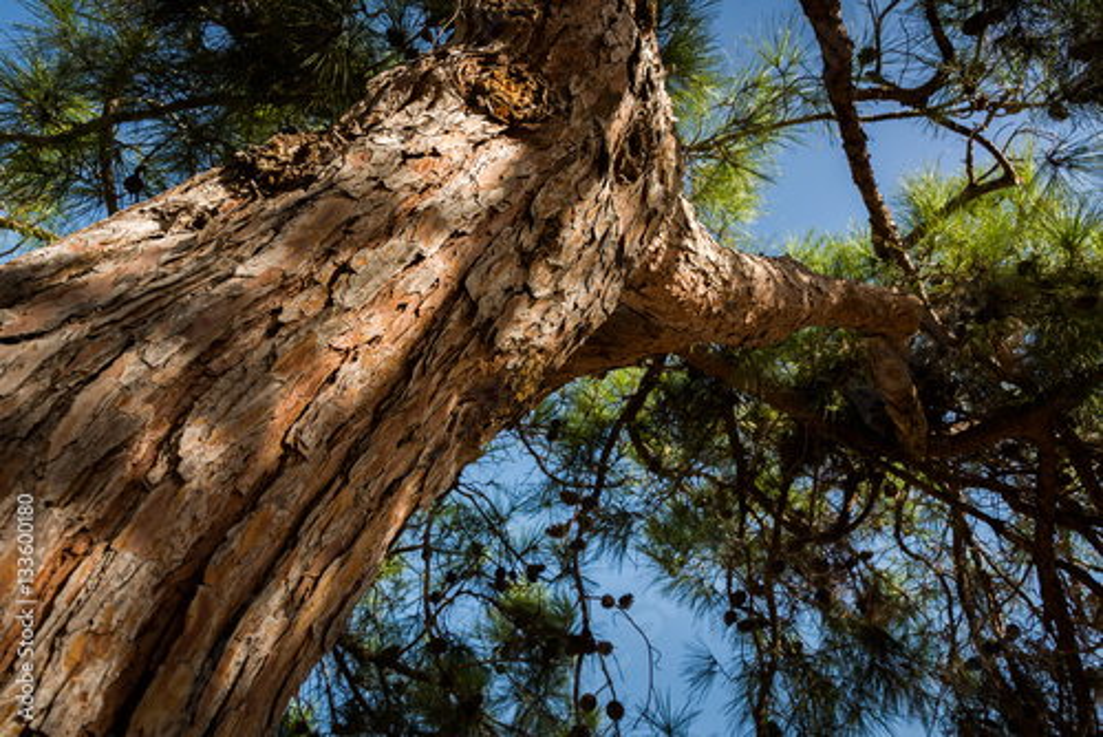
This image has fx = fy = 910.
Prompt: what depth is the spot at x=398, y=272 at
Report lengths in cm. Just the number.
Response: 106.3

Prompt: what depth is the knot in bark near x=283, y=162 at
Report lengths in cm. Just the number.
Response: 116.6

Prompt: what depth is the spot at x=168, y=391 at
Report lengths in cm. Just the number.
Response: 90.4

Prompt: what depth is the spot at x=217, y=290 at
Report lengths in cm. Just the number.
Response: 97.8

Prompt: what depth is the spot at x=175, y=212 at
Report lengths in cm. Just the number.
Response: 111.4

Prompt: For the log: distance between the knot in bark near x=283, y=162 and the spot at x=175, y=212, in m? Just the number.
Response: 0.148

